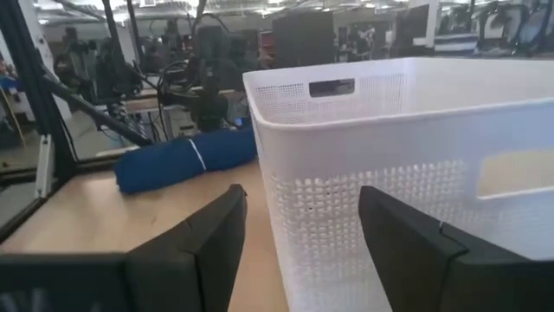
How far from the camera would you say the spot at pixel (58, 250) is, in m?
Somewhere near 0.397 m.

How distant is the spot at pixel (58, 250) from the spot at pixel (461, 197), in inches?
It's about 19.6 in.

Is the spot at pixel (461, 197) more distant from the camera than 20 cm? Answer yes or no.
No.

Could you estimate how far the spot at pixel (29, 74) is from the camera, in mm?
The camera is 594 mm from the spot at pixel (29, 74).

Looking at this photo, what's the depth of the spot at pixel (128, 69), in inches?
Close to 83.8 in.

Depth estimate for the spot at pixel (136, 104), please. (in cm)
Looks like 184.3 cm.

